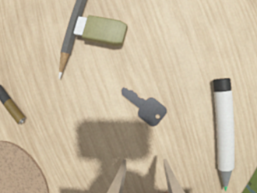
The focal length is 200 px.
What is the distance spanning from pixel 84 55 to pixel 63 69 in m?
0.021

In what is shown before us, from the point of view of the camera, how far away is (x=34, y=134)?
17.2 cm

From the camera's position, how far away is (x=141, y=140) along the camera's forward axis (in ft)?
0.542

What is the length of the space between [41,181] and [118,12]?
175 mm

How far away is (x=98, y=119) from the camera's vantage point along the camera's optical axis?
0.546 feet

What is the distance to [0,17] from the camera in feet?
0.544

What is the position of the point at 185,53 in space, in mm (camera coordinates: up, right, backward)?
(37, 48, -157)

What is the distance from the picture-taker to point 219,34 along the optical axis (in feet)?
0.505

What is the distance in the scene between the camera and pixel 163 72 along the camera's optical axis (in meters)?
0.160

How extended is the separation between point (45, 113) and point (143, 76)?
9.5cm

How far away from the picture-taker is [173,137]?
163mm

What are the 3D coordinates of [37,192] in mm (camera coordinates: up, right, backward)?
(-97, -99, -173)

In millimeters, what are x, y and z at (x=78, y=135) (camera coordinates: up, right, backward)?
(-34, -45, -169)

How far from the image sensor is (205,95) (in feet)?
0.521

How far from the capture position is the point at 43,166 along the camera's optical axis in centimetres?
17.4
